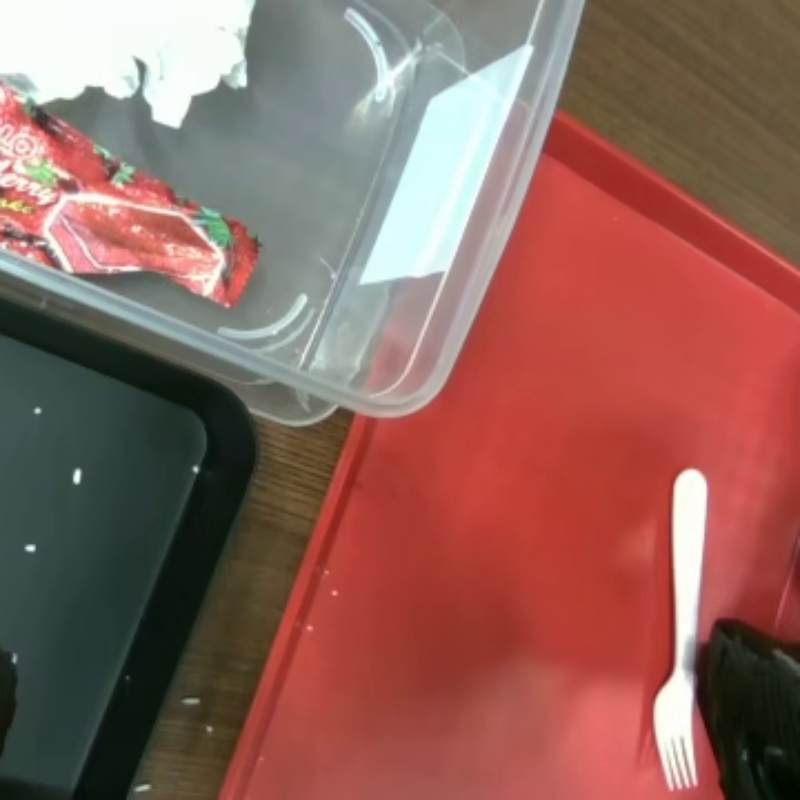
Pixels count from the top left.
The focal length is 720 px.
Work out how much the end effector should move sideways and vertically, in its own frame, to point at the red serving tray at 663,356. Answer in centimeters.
right by 15.5 centimeters, down by 6.7 centimeters
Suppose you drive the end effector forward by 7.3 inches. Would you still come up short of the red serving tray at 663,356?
yep
